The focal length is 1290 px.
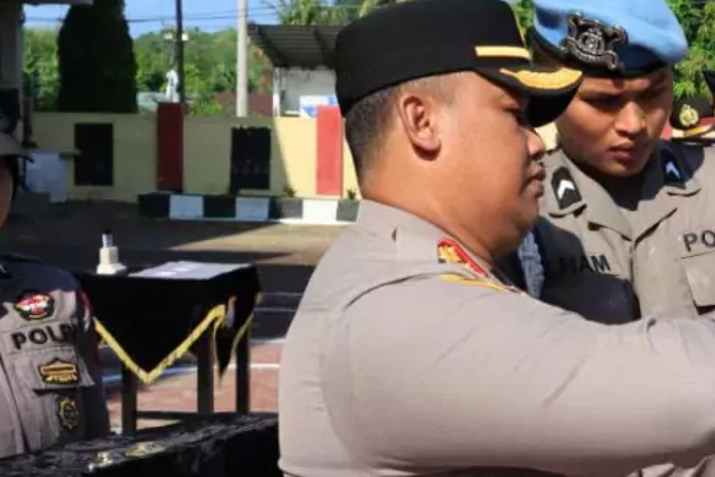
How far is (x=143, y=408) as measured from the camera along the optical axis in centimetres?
861

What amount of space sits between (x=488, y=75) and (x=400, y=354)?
44cm

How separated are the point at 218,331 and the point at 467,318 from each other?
4.75 meters

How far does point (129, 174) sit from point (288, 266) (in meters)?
13.0

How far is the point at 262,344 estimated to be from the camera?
10936 mm

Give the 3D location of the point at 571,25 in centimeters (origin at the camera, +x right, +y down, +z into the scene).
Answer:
(46, -46, 273)

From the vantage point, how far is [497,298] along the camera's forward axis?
5.14 feet

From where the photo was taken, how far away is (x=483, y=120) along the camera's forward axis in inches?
70.3

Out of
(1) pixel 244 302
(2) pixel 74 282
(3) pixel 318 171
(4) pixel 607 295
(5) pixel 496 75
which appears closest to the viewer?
(5) pixel 496 75

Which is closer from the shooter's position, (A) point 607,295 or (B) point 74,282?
(A) point 607,295

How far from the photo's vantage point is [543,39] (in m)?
2.83

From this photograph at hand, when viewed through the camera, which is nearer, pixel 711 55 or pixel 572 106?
pixel 572 106

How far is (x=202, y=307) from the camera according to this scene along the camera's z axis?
6052 millimetres

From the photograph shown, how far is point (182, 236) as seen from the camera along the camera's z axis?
21.8 meters

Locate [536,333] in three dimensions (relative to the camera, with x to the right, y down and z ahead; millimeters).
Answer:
(211, 112, 1505)

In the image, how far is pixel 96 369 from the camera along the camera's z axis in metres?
3.27

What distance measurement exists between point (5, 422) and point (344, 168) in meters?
24.2

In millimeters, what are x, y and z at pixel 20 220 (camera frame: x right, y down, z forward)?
(-6018, -342, 24364)

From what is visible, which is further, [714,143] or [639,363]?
[714,143]

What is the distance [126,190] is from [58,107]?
4.54 m

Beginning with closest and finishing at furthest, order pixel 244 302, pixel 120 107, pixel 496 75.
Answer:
pixel 496 75, pixel 244 302, pixel 120 107

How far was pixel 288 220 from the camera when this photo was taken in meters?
25.3

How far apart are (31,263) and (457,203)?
176 cm
